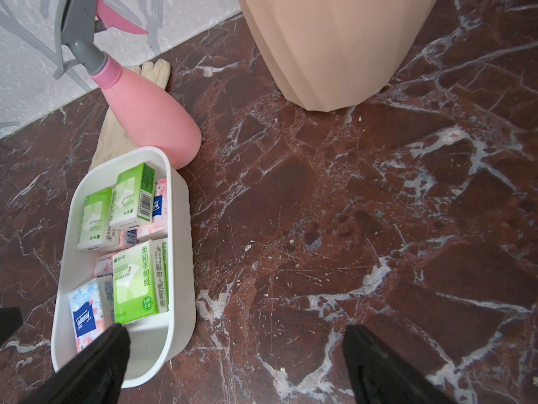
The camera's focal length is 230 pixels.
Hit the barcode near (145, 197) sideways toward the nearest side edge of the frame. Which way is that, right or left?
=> left
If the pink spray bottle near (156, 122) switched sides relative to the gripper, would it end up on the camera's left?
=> no
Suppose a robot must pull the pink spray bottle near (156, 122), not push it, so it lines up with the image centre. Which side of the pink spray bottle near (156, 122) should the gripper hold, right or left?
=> right
